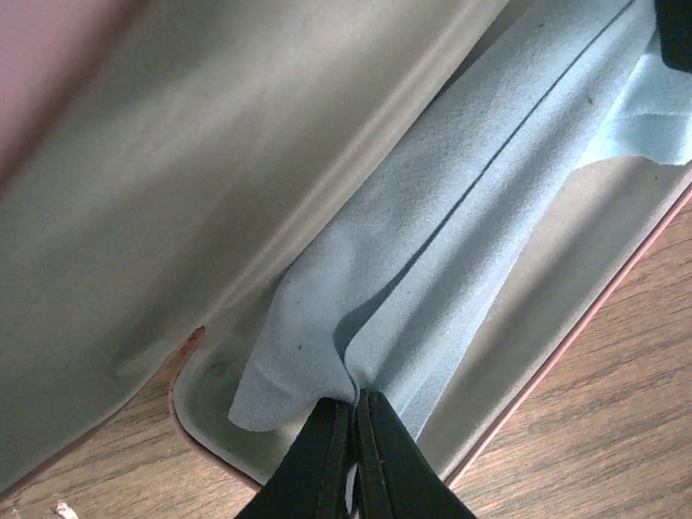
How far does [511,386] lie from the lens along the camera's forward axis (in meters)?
0.104

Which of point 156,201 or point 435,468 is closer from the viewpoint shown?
point 156,201

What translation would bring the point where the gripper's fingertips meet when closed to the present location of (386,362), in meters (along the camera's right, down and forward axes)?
(0.007, -0.013, -0.002)

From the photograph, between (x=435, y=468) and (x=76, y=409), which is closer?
(x=76, y=409)

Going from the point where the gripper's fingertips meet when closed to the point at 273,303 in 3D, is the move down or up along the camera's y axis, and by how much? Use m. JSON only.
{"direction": "up", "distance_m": 0.026}

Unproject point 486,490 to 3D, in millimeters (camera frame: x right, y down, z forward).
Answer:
(40, 66, 123)

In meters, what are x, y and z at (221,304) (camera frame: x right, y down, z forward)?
(-0.026, 0.008, 0.084)

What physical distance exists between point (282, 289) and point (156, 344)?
27 mm

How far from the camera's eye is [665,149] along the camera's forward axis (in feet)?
0.315

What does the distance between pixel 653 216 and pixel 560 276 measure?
0.087ft

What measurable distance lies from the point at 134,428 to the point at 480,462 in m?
0.094

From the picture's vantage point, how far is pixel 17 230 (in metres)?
0.073

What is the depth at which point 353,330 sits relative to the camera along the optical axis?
0.090m

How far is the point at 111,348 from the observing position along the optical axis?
83mm

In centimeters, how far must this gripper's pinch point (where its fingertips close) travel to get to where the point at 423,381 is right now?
1.8

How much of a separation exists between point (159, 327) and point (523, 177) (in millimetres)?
80

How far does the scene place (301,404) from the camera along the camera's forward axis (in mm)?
86

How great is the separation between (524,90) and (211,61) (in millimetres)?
60

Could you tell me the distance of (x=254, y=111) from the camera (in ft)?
0.248

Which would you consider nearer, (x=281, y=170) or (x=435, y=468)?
(x=281, y=170)

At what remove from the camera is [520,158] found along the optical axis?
0.088 metres

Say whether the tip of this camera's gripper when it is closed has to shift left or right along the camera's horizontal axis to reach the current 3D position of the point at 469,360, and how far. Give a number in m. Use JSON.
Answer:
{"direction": "right", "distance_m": 0.029}

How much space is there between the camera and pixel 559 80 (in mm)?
85

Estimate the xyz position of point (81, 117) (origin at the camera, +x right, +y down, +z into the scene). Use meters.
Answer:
(-0.045, -0.025, 0.070)
